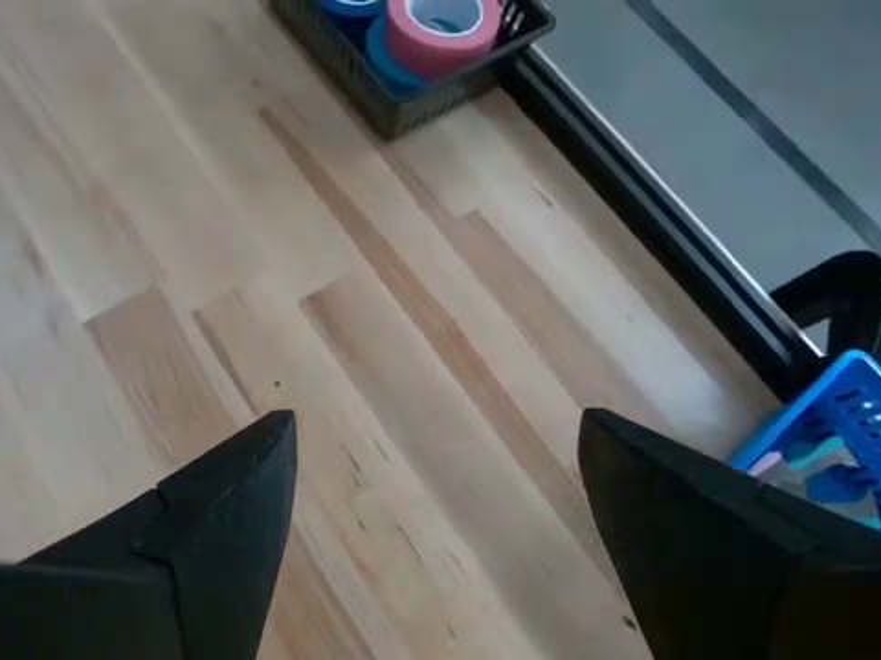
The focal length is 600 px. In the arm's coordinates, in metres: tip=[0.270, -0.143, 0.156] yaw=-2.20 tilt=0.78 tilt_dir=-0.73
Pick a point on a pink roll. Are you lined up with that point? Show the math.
Pink roll: at (443, 30)
Spot straight below the gripper: (377, 525)
Offset right in the picture ≈ 0.029 m
Offset up in the picture ≈ 0.251 m
Picture right, in the arm's axes = (cos(yaw), sin(yaw)) = (cos(-2.20), sin(-2.20)) = (-0.589, -0.808)
Picture up, in the arm's axes = (-sin(yaw), cos(yaw)) = (0.808, -0.589)
Move = offset right * picture right + offset up * picture up = 0.029 * (-0.589, -0.808) + 0.251 * (0.808, -0.589) = (0.186, -0.171) m
Target = tip + move = (0.270, -0.143) + (0.186, -0.171) = (0.456, -0.314) m
Distance to move = sqrt(0.186^2 + (-0.171)^2) = 0.253 m
Lined up (within 0.02 m)? 0.253 >= 0.02, so no
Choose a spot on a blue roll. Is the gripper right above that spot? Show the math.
Blue roll: at (402, 83)
Spot straight below the gripper: (377, 525)
Offset right in the picture ≈ 0.009 m
Offset up in the picture ≈ 0.229 m
Picture right, in the arm's axes = (cos(yaw), sin(yaw)) = (cos(-2.20), sin(-2.20)) = (-0.589, -0.808)
Picture up, in the arm's axes = (-sin(yaw), cos(yaw)) = (0.808, -0.589)
Move = offset right * picture right + offset up * picture up = 0.009 * (-0.589, -0.808) + 0.229 * (0.808, -0.589) = (0.180, -0.142) m
Target = tip + move = (0.270, -0.143) + (0.180, -0.142) = (0.450, -0.285) m
Distance to move = sqrt(0.180^2 + (-0.142)^2) = 0.229 m
Lined up (within 0.02 m)? 0.229 >= 0.02, so no
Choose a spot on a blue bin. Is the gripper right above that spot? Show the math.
Blue bin: at (854, 406)
Spot straight below the gripper: (377, 525)
Offset right in the picture ≈ 0.219 m
Offset up in the picture ≈ 0.051 m
Picture right, in the arm's axes = (cos(yaw), sin(yaw)) = (cos(-2.20), sin(-2.20)) = (-0.589, -0.808)
Picture up, in the arm's axes = (-sin(yaw), cos(yaw)) = (0.808, -0.589)
Move = offset right * picture right + offset up * picture up = 0.219 * (-0.589, -0.808) + 0.051 * (0.808, -0.589) = (-0.088, -0.207) m
Target = tip + move = (0.270, -0.143) + (-0.088, -0.207) = (0.182, -0.350) m
Distance to move = sqrt((-0.088)^2 + (-0.207)^2) = 0.225 m
Lined up (within 0.02 m)? 0.225 >= 0.02, so no
